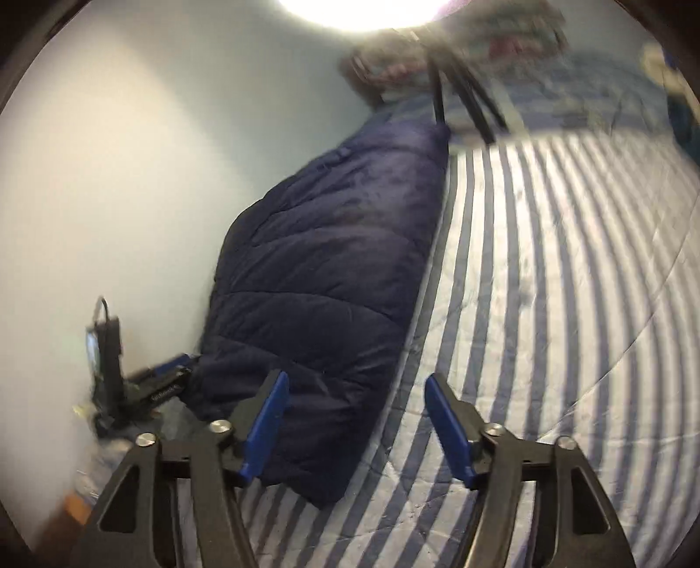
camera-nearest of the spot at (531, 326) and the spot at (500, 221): the spot at (531, 326)
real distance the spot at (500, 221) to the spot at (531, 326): 9.8 cm
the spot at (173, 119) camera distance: 34.8 cm
